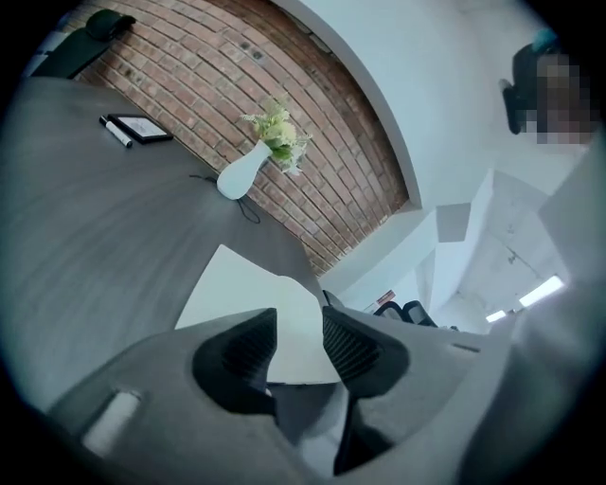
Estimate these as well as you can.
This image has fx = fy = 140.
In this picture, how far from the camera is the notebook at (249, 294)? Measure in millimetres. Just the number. 227
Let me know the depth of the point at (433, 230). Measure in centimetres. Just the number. 76
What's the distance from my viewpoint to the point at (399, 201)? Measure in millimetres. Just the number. 806
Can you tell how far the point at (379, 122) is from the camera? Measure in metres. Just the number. 0.52
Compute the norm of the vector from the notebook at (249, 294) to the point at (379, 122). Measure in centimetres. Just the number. 85
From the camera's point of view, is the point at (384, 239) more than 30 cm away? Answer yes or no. Yes.
